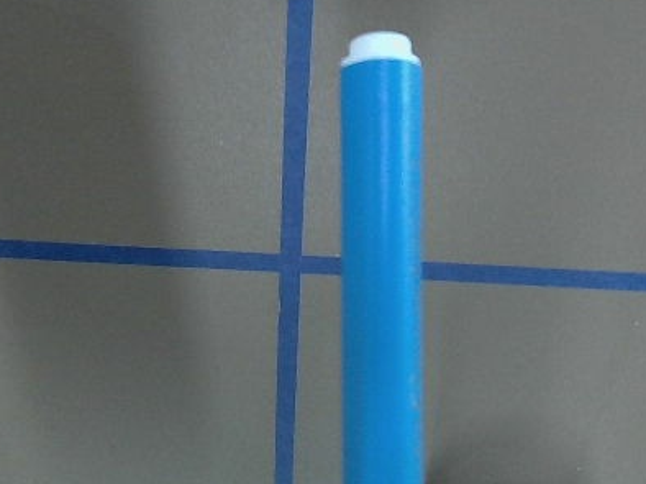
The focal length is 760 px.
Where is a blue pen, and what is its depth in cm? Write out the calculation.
Location: (382, 89)
Endpoints: (343, 331), (420, 331)
Size in pixels = 420 − 343 = 77 px
True size ≈ 1.2 cm
Distance from the camera = focal length × true size / size in pixels = 760 × 1.2 / 77 = 11.8 cm
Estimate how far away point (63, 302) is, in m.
0.366
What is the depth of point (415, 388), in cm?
12.3
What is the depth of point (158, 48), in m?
0.306
